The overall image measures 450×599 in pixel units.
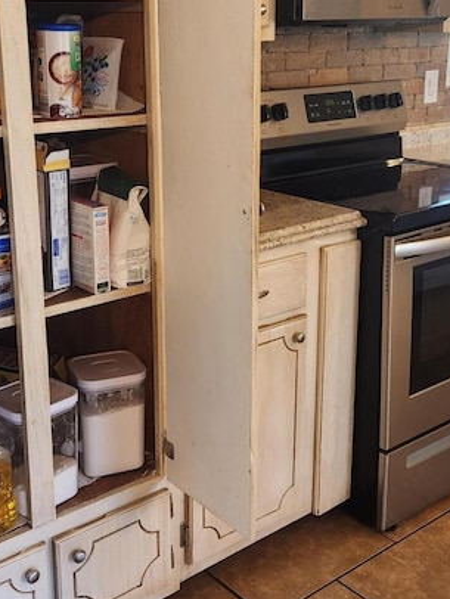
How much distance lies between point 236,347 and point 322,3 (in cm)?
109

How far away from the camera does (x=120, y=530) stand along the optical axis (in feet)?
6.34

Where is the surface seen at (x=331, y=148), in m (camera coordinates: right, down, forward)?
(0.33, -0.47, 2.57)

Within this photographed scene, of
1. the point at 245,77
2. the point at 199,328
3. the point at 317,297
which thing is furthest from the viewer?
the point at 317,297

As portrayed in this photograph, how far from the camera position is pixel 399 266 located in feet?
7.13

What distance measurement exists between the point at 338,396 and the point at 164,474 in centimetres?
58

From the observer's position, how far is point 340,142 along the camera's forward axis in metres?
2.59

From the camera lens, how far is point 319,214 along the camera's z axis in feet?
7.00

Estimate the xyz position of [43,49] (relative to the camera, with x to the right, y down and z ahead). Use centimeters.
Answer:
(-36, -49, 162)

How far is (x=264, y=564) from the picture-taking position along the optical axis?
2.33m

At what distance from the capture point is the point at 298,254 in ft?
6.79

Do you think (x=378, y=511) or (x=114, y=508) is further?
(x=378, y=511)

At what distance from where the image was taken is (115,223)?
1755 mm

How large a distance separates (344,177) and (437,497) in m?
0.99

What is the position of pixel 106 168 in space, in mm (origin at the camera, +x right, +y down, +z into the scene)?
(-257, -285, 1806)

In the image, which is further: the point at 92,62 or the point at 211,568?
the point at 211,568

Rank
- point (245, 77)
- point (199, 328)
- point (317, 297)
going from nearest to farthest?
1. point (245, 77)
2. point (199, 328)
3. point (317, 297)

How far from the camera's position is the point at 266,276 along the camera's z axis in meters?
2.01

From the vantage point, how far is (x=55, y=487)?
5.98ft

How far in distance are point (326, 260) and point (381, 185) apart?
471mm

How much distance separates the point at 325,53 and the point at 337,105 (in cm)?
24

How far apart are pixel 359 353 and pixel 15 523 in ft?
3.29

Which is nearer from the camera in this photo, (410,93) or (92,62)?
(92,62)
